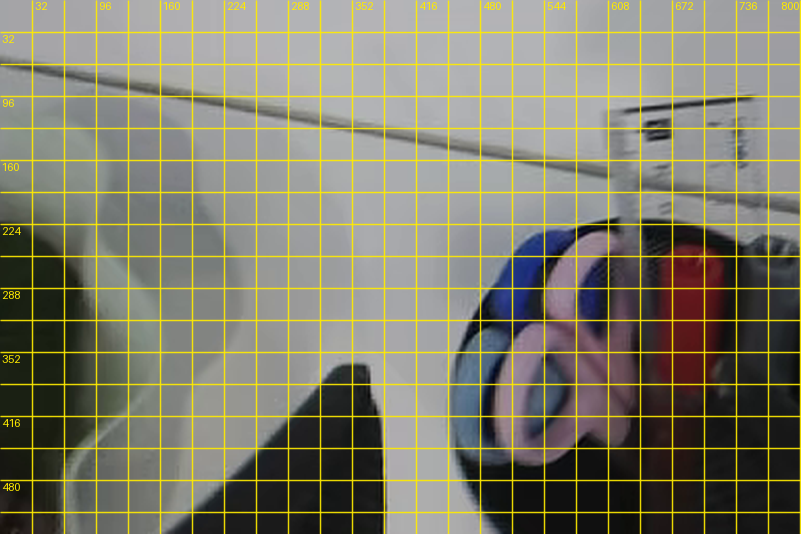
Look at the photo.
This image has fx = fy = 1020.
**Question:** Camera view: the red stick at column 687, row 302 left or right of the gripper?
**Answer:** Right.

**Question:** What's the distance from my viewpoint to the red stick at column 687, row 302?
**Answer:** 206 mm.

